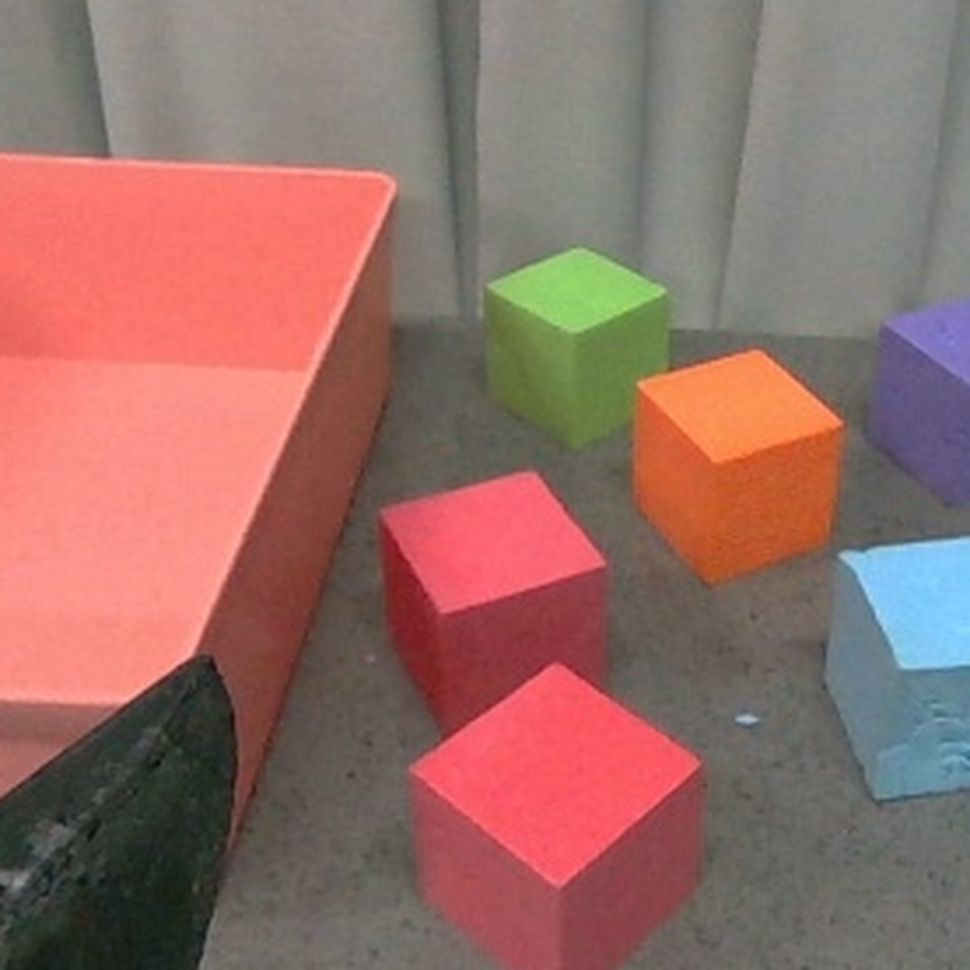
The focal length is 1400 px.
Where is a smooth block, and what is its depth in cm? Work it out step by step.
Position in the image: (558, 814)
Opposite edges: (457, 925), (653, 729)
Span in the image = sqrt((653 - 457)^2 + (925 - 729)^2) = 277 px
True span ≈ 8.0 cm
Distance from the camera = focal length * true span / span in the image = 1400 * 8.0 / 277 = 40.4 cm
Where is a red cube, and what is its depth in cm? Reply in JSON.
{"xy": [495, 586], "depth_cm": 45.2}
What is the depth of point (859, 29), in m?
0.628
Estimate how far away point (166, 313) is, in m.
0.647
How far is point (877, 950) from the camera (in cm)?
41.5
